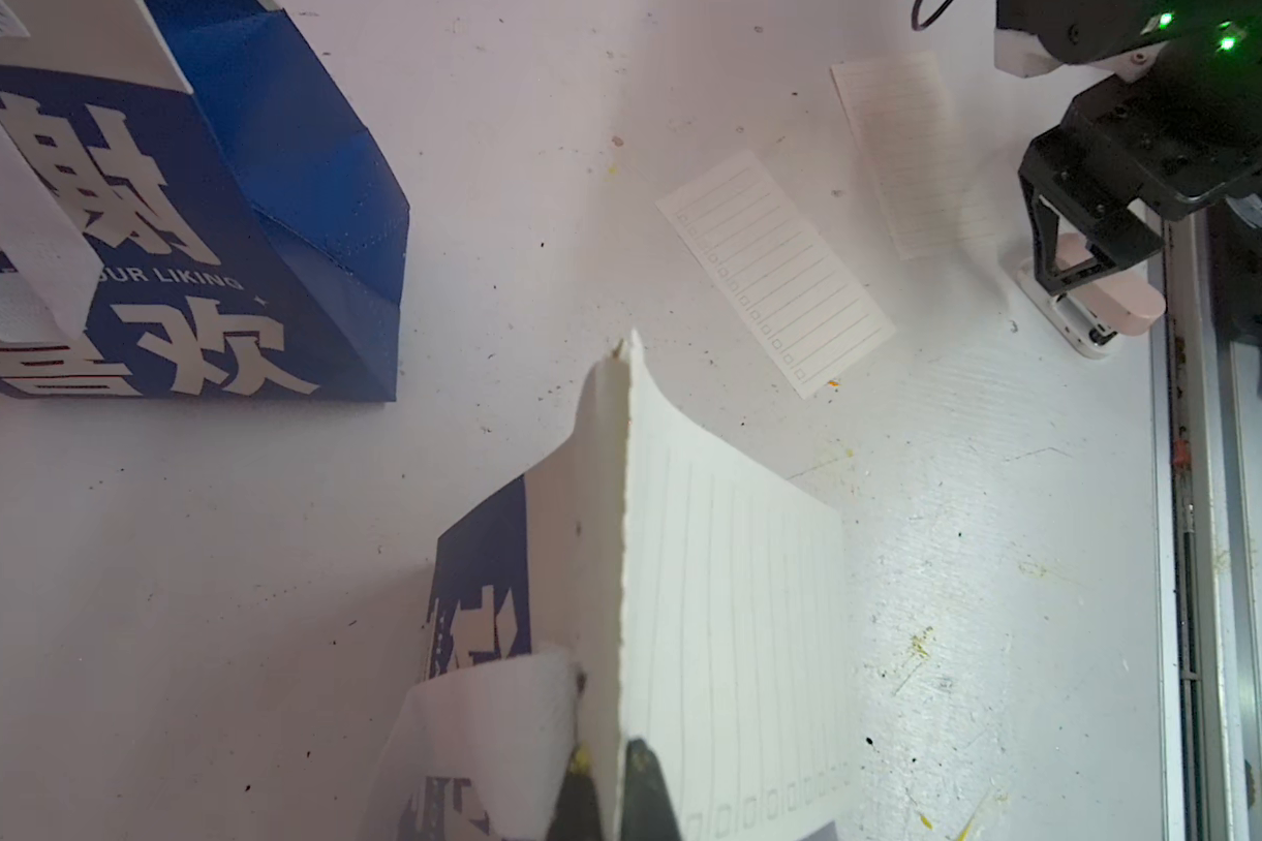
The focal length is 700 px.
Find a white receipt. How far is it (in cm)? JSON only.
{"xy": [816, 320], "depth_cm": 39.0}
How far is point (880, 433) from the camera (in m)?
0.369
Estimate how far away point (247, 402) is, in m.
0.368
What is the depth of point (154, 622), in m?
0.331
